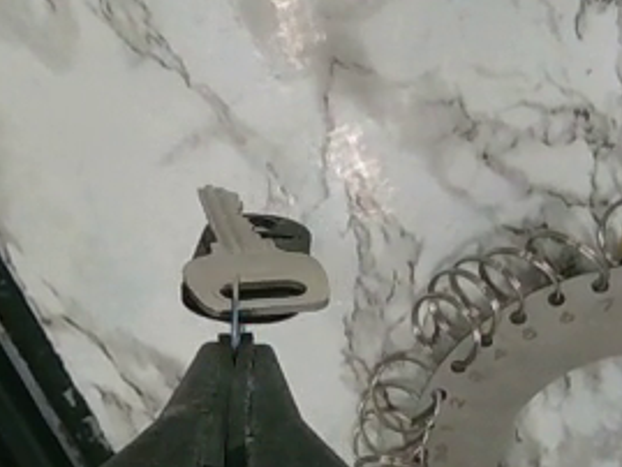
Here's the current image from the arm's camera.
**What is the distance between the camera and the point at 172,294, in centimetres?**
27.3

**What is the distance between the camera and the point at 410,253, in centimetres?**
25.3

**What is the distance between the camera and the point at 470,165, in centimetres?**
23.9

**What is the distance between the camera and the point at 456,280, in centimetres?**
25.4

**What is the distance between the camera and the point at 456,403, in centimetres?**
26.3

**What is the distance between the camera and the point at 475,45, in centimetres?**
22.5

